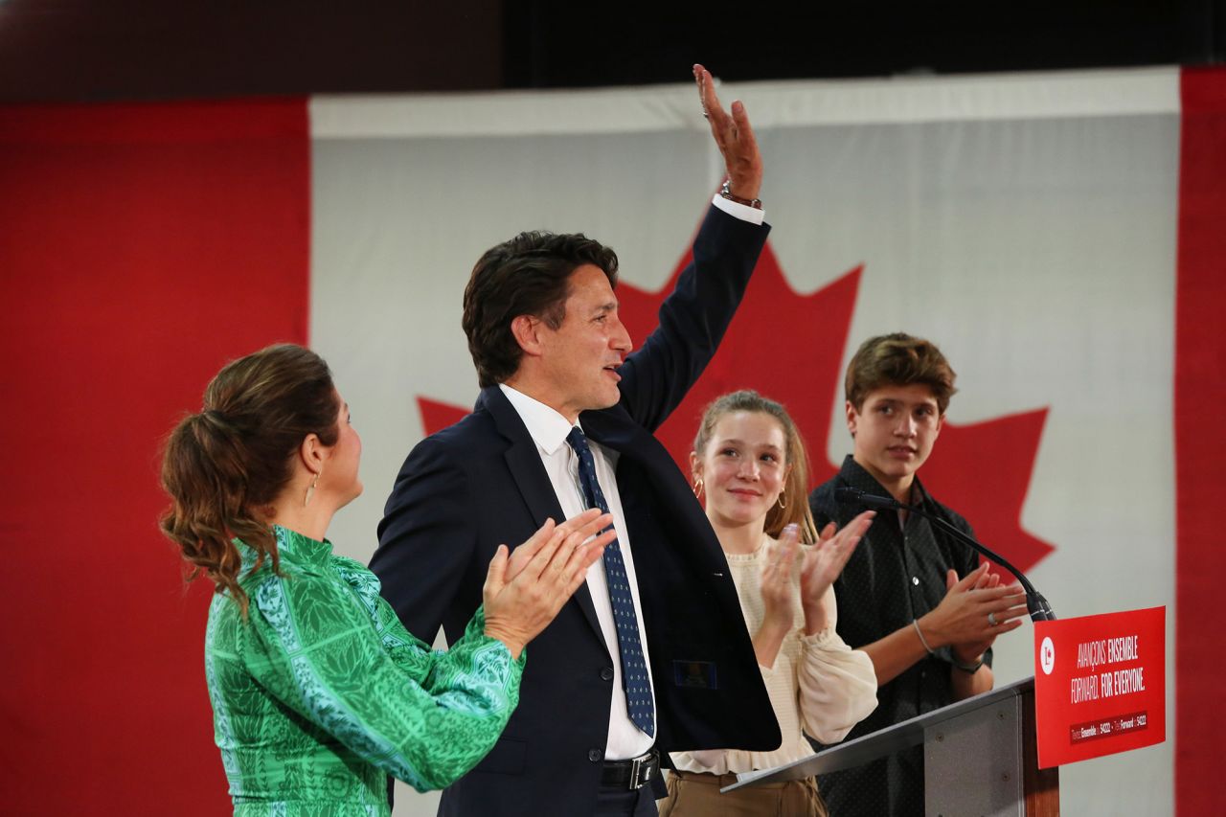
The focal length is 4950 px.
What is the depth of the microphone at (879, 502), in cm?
629.3
